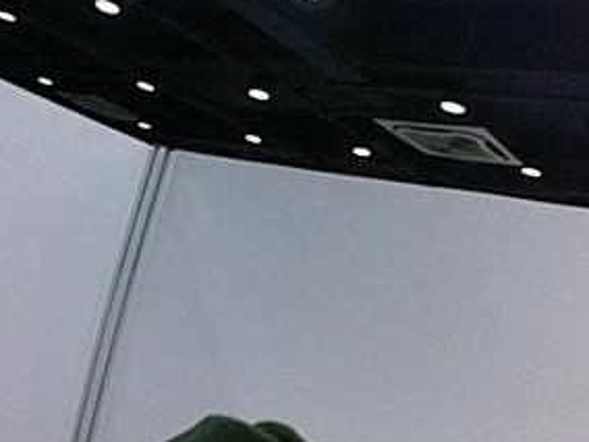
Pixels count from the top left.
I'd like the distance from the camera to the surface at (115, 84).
432.0 centimeters
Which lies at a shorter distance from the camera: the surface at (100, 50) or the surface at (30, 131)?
the surface at (30, 131)
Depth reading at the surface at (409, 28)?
316.1 centimeters
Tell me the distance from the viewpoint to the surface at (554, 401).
73.2 centimeters
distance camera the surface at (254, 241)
103.4 centimeters
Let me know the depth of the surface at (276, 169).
103.4 centimeters
